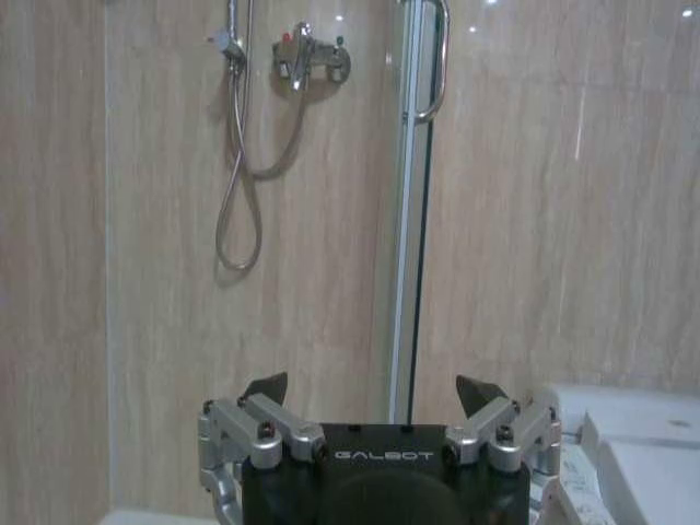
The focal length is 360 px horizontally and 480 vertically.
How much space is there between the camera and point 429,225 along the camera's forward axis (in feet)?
3.238

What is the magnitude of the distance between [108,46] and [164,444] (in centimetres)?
86.3

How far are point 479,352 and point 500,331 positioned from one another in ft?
0.241

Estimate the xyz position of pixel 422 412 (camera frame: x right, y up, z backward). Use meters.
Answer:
(0.193, -0.325, -1.036)

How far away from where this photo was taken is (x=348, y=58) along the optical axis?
95.9cm

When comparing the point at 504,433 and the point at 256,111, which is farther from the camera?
the point at 256,111

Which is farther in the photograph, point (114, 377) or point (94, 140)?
point (114, 377)

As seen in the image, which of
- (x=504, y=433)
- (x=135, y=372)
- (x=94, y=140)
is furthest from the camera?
(x=135, y=372)

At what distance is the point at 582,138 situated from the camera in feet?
3.189

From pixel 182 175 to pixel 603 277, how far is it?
120.4cm

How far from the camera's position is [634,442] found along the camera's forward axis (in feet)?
2.380

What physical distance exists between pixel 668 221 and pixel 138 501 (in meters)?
1.664

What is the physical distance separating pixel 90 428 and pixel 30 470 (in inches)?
6.71

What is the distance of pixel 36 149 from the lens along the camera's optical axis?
787 millimetres

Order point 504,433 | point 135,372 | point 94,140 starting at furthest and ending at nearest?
point 135,372, point 94,140, point 504,433

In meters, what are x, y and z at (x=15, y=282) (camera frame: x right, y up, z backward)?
(-0.732, -0.030, -0.756)

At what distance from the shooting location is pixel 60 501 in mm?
901

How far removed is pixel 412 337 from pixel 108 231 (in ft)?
2.966

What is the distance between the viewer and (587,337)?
3.315ft

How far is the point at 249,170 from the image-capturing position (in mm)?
986

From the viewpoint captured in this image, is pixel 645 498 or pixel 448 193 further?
pixel 448 193

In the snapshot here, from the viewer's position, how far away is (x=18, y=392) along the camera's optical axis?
30.49 inches

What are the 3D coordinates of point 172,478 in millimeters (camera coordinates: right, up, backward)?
(-561, -487, -1066)
